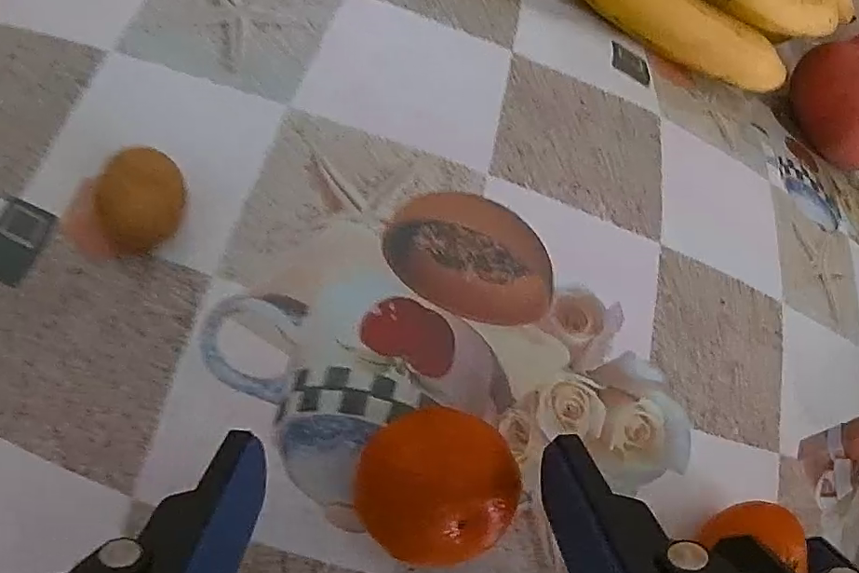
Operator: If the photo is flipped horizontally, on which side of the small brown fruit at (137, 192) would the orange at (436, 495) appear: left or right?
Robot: Left.
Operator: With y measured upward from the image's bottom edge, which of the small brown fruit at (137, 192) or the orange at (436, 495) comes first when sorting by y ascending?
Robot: The orange.
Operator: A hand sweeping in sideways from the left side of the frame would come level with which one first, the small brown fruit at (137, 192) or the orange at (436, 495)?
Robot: The small brown fruit.
